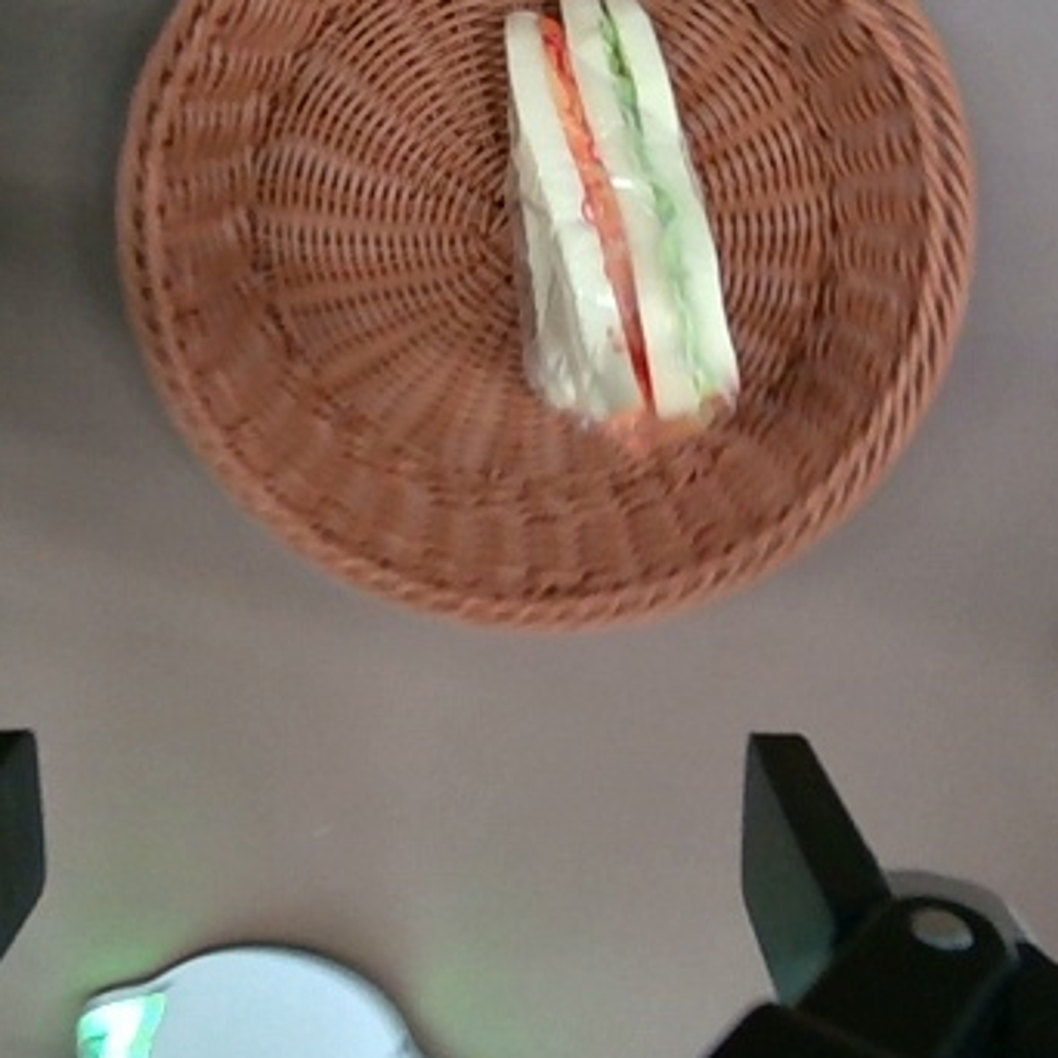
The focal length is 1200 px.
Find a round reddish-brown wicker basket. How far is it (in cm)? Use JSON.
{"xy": [298, 227], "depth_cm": 45.8}
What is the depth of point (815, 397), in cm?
45.1
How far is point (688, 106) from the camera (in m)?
0.425
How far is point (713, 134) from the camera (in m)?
0.429
